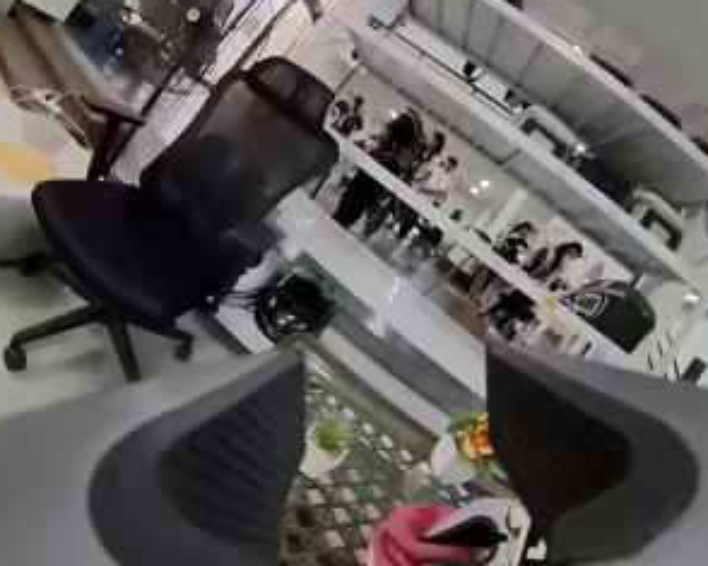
<question>Give me the range from the camera to the spot at pixel (181, 210).</question>
<answer>46.9 inches</answer>
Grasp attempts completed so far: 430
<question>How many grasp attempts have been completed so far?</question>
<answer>430 grasp attempts.</answer>
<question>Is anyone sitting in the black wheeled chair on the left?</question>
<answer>No, the chair is empty.</answer>
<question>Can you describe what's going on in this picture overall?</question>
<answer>It's a tilted view of an indoor space that looks like an office or workshop, with the dark gripper fingers in the foreground. Below are small potted plants and a pink item on a lattice-patterned surface, with a black wheeled chair to the left. Several people can be seen in the background beyond some white shelving.</answer>
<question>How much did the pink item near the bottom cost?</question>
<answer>I can't tell from the photo.</answer>
<question>Is the spot at pixel (434, 379) more than 60 inches from where the picture was taken? True or false?</question>
<answer>true</answer>
<question>camera to the point at (164, 213) distance pls</question>
<answer>46.5 inches</answer>
